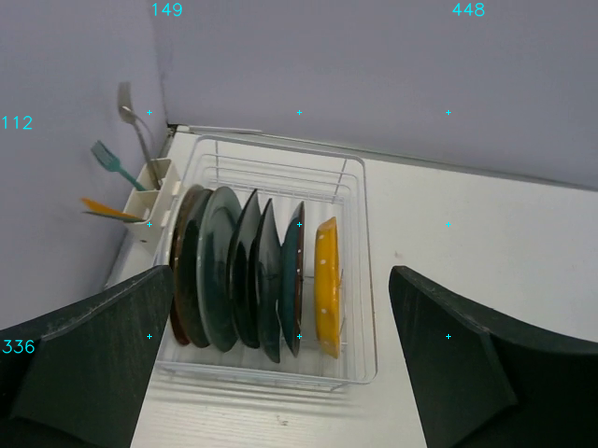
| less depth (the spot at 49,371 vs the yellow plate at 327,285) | the spot at 49,371 |
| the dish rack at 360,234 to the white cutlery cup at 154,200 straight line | 375mm |
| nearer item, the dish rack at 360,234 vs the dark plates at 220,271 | the dark plates |
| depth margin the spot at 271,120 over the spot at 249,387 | 310mm |
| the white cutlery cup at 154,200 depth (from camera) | 537mm |
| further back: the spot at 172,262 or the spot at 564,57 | the spot at 564,57 |
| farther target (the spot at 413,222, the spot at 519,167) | the spot at 519,167 |
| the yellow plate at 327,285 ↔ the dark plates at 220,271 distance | 126mm |
